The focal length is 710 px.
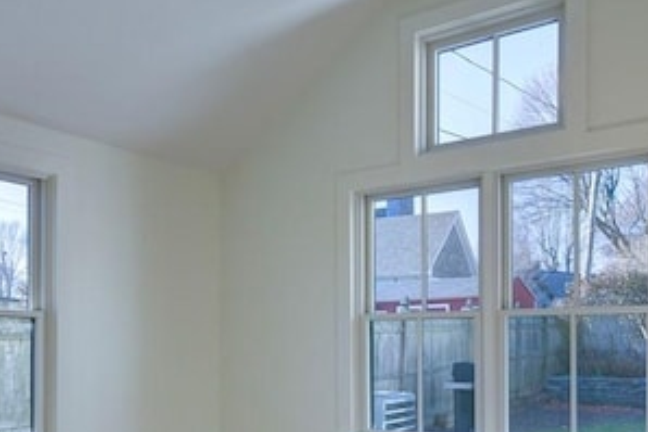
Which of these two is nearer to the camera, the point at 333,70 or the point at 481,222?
the point at 481,222

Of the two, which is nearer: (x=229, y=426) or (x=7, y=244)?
(x=7, y=244)

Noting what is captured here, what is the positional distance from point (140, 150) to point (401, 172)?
154 centimetres

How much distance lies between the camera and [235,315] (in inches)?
179

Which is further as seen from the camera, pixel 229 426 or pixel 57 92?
pixel 229 426

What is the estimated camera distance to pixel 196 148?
4444 millimetres

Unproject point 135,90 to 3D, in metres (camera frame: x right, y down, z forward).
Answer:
(-0.95, -0.63, 3.84)

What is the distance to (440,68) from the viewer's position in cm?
391

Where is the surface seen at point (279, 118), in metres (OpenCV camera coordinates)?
(-0.26, -0.57, 4.44)

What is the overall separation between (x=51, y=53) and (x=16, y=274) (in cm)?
112

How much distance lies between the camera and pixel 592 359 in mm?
3150

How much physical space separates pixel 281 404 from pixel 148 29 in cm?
219

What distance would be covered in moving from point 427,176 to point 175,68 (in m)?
1.40

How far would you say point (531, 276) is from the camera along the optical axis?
3420 millimetres

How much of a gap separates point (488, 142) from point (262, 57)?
4.29ft

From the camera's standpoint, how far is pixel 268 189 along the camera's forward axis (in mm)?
4466

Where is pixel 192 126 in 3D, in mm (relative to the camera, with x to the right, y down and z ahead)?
(-740, -494, 4258)

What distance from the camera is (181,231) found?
4497 mm

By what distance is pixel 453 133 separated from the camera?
149 inches

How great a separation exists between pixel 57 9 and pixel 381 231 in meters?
1.90

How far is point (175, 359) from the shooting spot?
4.37m
